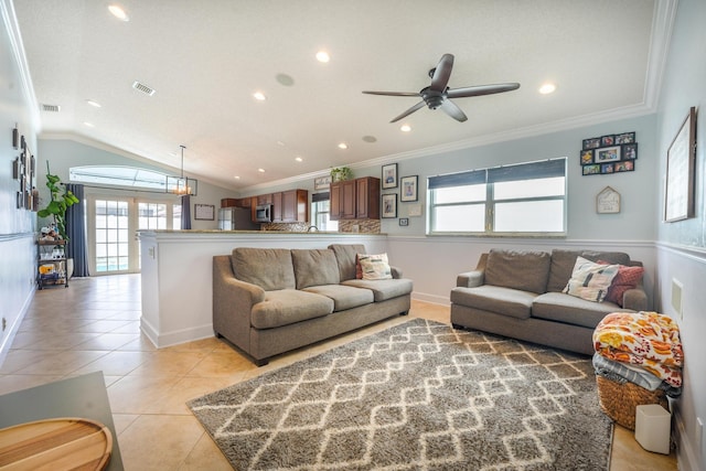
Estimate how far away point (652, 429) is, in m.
1.499
